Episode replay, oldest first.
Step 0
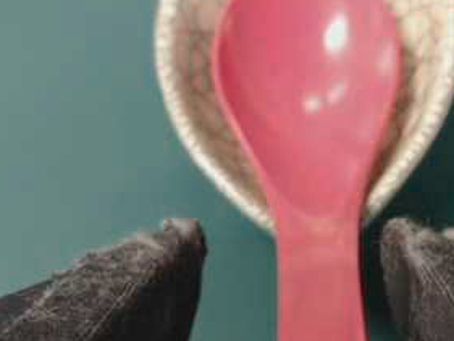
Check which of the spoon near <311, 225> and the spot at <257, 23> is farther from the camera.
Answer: the spot at <257, 23>
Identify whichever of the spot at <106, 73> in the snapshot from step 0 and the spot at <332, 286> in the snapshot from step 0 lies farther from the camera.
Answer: the spot at <106, 73> in the snapshot from step 0
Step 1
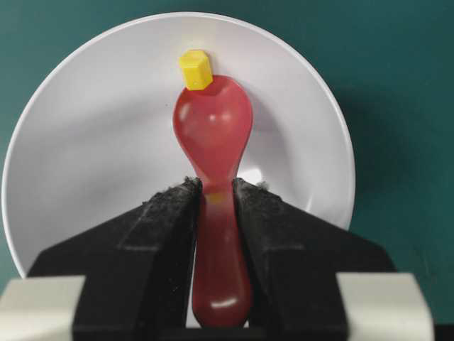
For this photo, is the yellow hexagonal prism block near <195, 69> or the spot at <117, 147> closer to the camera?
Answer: the yellow hexagonal prism block near <195, 69>
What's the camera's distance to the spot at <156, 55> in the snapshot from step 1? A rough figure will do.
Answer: 23 cm
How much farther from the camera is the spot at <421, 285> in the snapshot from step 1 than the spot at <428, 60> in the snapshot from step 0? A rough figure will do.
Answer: 3 cm
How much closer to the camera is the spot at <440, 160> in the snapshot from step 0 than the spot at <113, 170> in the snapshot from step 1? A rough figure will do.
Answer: 3 cm
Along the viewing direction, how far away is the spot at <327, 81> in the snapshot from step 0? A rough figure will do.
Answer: 21 cm
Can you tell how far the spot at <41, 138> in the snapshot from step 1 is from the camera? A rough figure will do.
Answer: 22 cm
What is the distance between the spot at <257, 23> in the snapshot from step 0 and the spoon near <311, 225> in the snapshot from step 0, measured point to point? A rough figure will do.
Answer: 5 cm
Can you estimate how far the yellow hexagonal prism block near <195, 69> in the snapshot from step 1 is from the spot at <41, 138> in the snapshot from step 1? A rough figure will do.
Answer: 8 cm
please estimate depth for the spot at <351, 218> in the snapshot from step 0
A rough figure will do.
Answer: 18 cm
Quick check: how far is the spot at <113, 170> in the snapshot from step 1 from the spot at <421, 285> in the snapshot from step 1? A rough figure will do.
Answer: 17 cm
